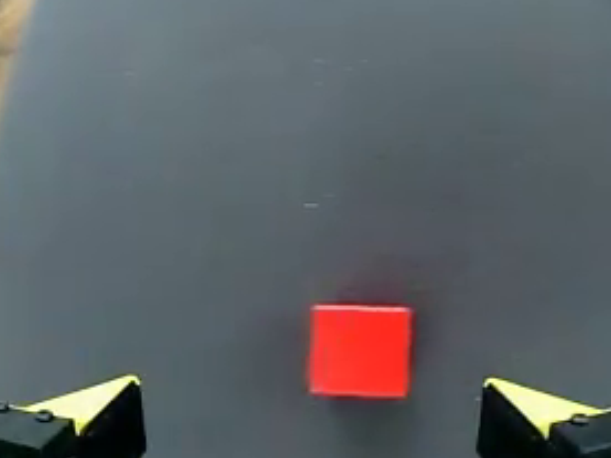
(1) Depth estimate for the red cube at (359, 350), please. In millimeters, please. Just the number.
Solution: 149
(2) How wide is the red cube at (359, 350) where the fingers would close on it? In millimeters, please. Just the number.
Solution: 34
